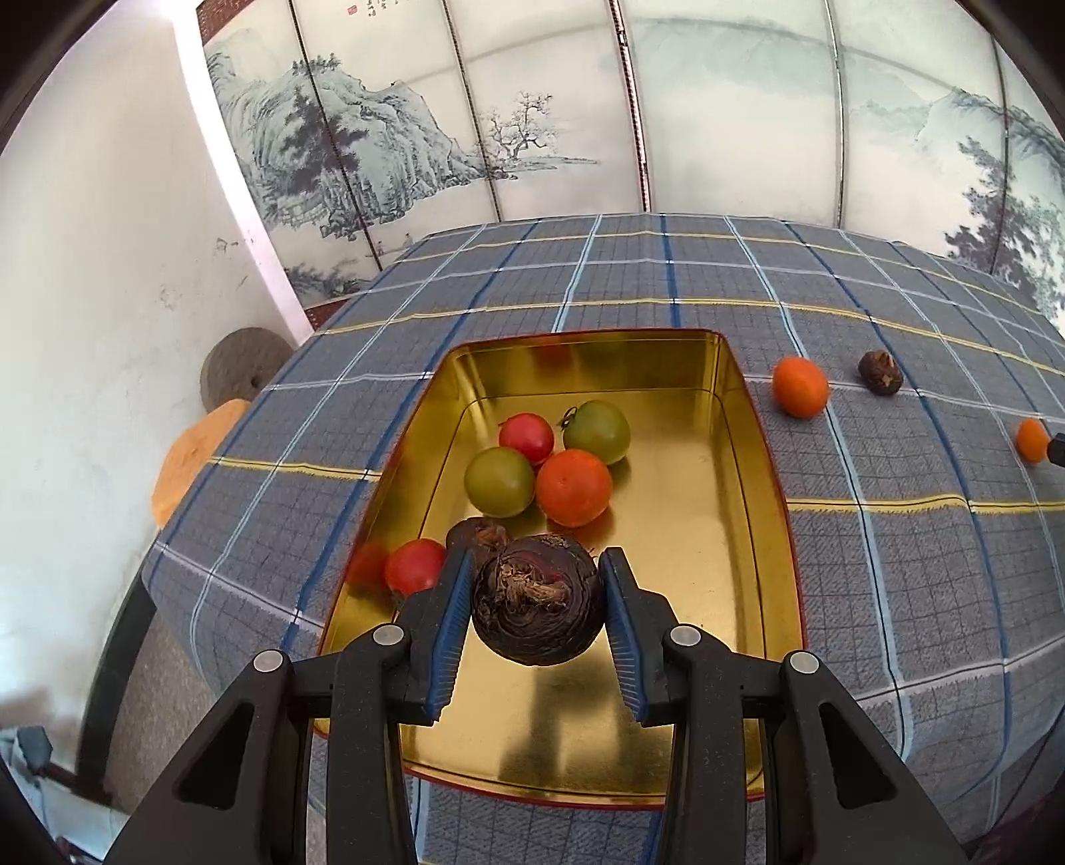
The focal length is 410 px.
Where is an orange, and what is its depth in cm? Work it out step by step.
Position in the image: (574, 484)
Endpoints: (538, 505), (608, 470)
Span in pixels = √((608 - 538)² + (505 - 470)²) = 78 px
Physical span ≈ 3.8 cm
Distance = focal length · physical span / span in pixels = 410 · 3.8 / 78 = 20.0 cm
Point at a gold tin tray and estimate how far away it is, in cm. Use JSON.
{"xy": [697, 515], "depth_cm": 19.9}
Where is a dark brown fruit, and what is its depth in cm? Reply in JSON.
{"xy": [486, 535], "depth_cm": 18.0}
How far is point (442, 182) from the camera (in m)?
1.047
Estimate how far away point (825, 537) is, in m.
0.170
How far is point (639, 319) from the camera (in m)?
0.335
